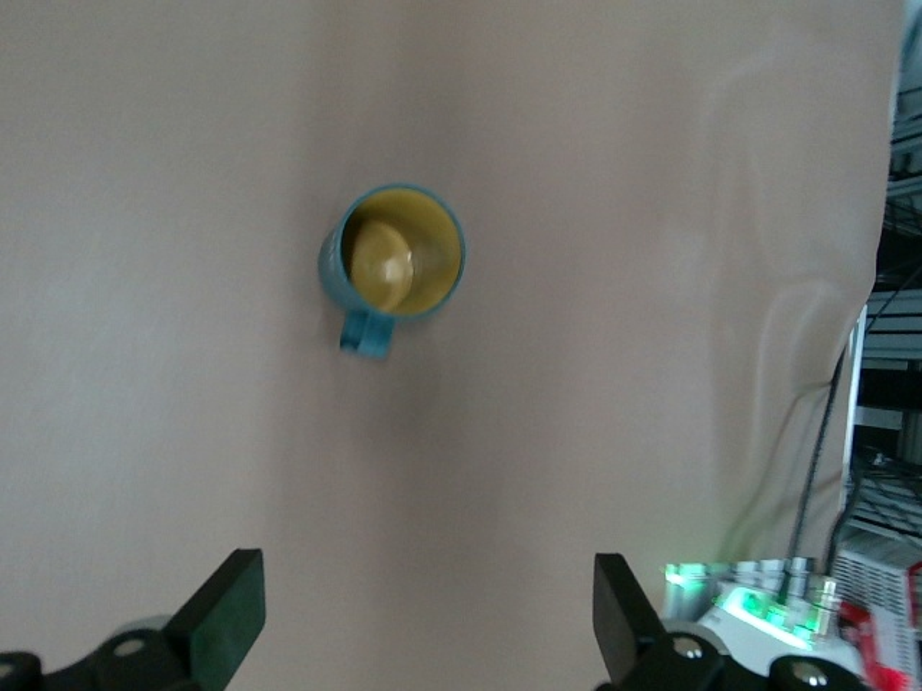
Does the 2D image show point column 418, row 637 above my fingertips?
No.

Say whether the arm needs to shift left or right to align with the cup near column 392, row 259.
Left.

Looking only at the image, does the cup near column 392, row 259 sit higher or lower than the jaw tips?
In the image, the cup near column 392, row 259 appears higher than the jaw tips.

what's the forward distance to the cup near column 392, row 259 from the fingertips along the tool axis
I'd say 281 mm.

